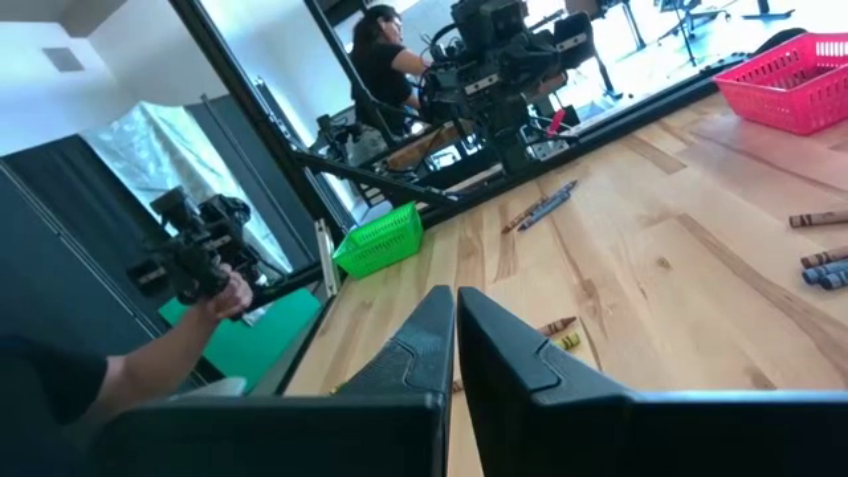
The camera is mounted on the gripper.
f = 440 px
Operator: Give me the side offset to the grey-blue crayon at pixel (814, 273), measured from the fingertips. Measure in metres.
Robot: 0.247 m right
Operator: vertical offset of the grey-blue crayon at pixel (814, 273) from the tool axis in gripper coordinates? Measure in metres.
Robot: 0.067 m down
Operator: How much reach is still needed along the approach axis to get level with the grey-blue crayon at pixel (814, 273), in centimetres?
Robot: 16.3 cm
